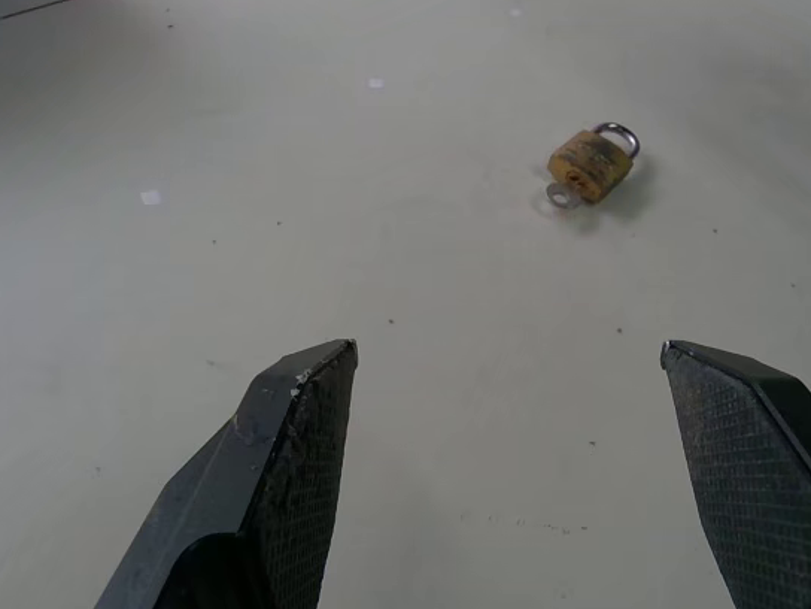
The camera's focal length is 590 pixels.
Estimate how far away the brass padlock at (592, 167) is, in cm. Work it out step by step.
Real size ≈ 2.3 cm
Endpoints: (566, 142), (613, 188)
Size in pixels = √((613 - 566)² + (188 - 142)²) = 66 px
Depth = focal length · real size / size in pixels = 590 · 2.3 / 66 = 20.6 cm
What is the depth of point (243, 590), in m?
0.061
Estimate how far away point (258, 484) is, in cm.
6.2
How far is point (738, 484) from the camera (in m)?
0.076
